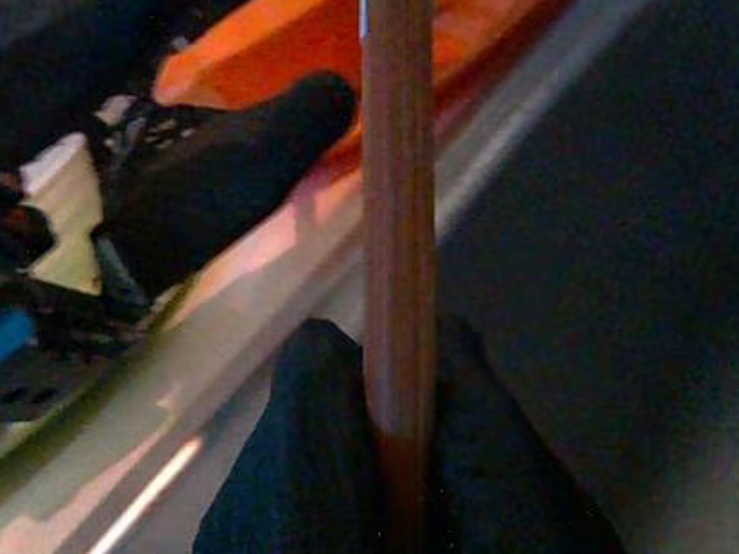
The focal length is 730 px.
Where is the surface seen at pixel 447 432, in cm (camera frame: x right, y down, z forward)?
(0.8, 1.6, 7.3)

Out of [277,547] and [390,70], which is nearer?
[277,547]

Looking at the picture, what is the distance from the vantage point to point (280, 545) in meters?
0.059

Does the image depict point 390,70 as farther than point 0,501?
No

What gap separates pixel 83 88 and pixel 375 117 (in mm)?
46

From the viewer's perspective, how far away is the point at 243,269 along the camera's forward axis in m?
0.281

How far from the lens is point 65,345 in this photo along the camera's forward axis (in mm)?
139

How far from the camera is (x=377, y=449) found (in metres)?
0.075

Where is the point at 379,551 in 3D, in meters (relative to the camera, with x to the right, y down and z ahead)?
(0.001, 0.026, 0.067)

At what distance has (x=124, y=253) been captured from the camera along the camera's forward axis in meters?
0.151

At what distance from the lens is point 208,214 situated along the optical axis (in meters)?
0.159

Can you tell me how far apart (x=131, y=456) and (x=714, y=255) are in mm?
231

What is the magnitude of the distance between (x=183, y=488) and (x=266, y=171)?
0.275 ft

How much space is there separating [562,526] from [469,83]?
24.7 cm

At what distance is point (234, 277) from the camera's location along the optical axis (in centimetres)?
27.9

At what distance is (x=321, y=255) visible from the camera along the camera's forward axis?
24.6cm

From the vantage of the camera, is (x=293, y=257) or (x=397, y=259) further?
(x=293, y=257)
